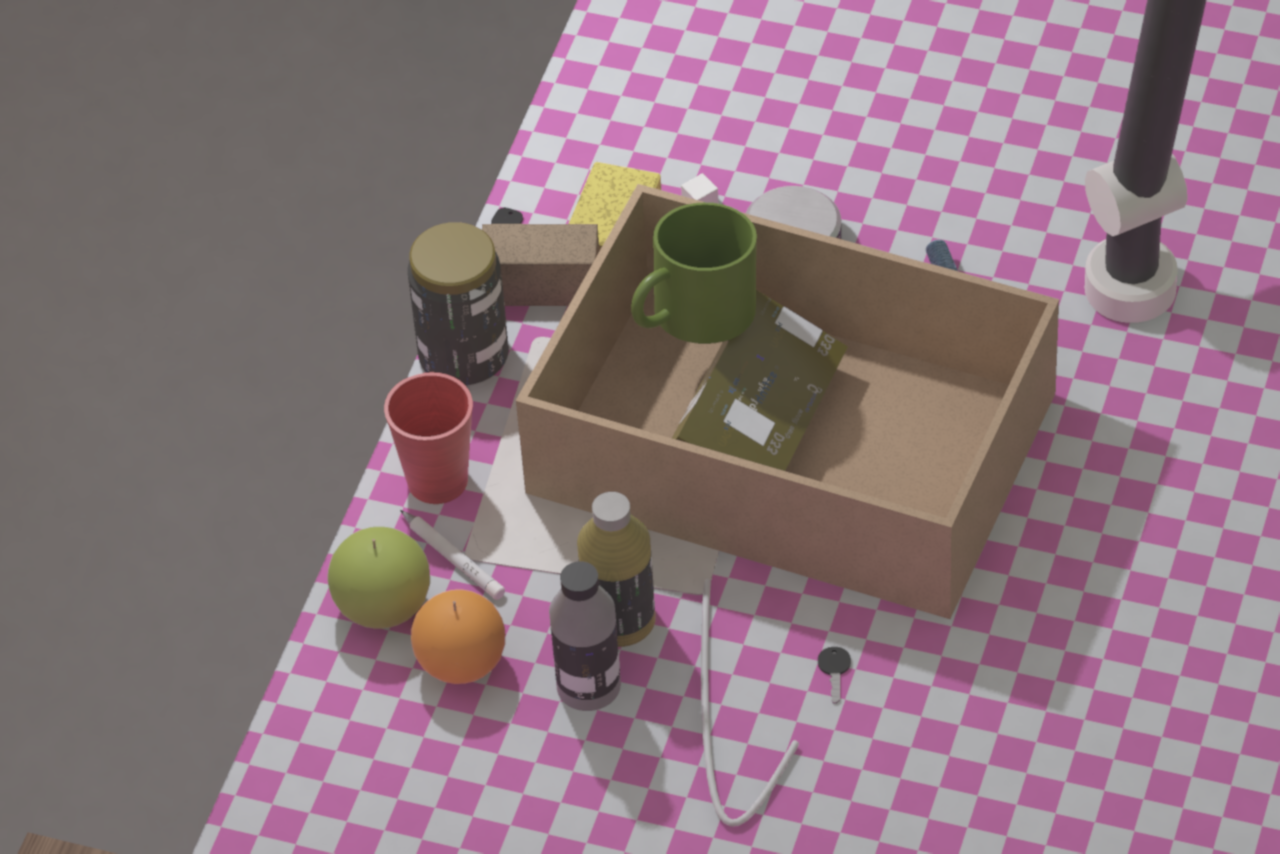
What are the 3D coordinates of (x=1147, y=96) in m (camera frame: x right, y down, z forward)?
(0.412, -0.269, 3.675)

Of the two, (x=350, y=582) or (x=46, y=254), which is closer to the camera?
(x=350, y=582)

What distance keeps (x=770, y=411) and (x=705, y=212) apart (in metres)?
0.176

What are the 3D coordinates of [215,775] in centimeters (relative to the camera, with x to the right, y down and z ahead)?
(-44.5, 36.5, 473.5)

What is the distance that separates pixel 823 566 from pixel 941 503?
12.8cm

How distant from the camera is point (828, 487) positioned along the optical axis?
3637mm

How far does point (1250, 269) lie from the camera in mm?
3932

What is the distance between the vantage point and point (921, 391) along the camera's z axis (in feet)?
12.639

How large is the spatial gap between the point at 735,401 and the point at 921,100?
44.7 cm

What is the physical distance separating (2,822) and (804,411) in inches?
50.66

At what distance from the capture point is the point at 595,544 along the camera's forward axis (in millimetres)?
3616

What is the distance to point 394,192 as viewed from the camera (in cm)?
526.6

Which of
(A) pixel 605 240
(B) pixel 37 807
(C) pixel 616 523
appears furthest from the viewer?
(B) pixel 37 807

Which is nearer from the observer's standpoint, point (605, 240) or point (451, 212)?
point (605, 240)

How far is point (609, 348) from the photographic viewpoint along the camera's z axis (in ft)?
12.766

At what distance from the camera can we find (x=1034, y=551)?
12.273 ft

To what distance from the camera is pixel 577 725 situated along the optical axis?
364.7cm
